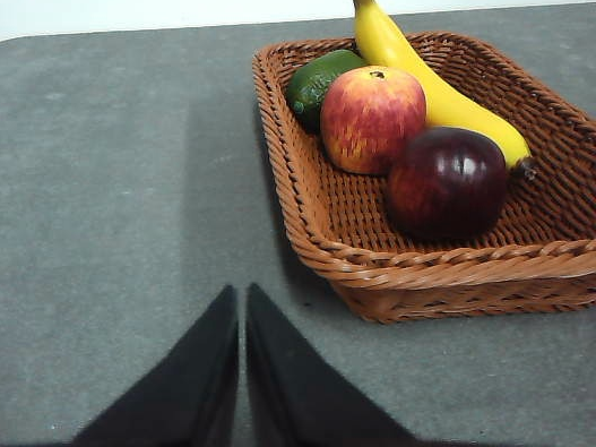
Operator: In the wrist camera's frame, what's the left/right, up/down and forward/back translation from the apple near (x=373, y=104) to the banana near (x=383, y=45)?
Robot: Right by 2.8 cm, up by 5.7 cm, forward by 7.9 cm
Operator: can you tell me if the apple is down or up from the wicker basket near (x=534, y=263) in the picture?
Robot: Up
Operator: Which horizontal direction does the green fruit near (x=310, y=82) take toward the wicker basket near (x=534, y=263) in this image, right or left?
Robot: Right
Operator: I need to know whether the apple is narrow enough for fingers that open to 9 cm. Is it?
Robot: Yes
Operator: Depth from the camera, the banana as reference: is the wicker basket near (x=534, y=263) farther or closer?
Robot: Closer
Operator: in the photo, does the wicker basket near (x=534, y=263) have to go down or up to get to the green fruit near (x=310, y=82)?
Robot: Up
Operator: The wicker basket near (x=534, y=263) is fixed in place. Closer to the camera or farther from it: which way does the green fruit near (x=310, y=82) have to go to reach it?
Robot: Closer
